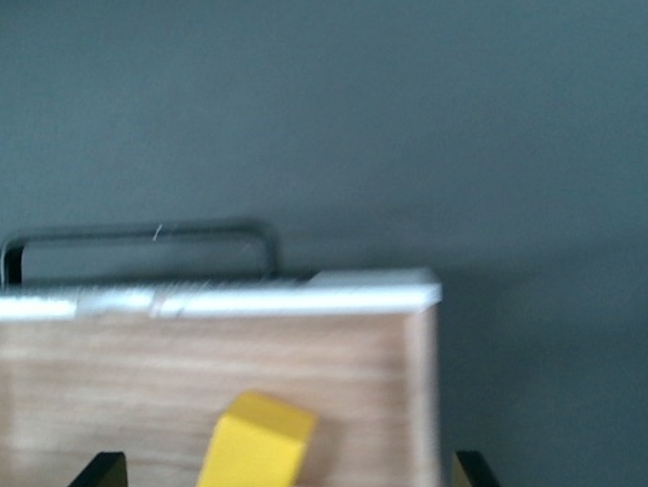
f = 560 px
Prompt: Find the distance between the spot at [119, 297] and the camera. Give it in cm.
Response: 28.2 cm

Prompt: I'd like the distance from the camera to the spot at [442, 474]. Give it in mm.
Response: 445 mm

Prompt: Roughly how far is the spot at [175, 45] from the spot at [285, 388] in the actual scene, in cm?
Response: 27.1 cm

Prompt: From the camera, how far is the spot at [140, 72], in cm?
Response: 42.9 cm

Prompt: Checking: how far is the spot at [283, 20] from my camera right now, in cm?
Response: 41.8 cm

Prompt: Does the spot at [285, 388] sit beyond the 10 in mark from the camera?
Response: Yes

